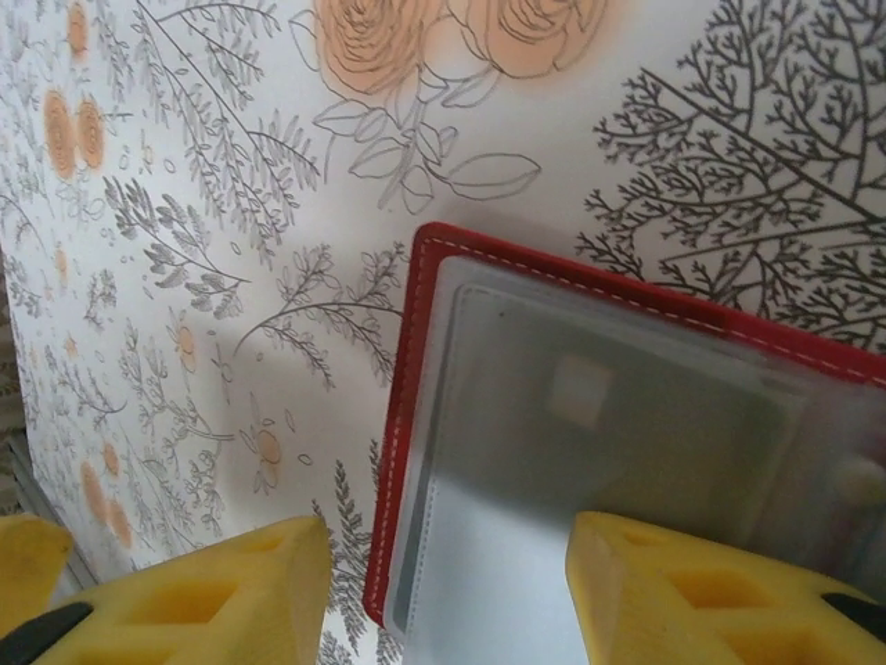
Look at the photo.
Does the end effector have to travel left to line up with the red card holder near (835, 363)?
no
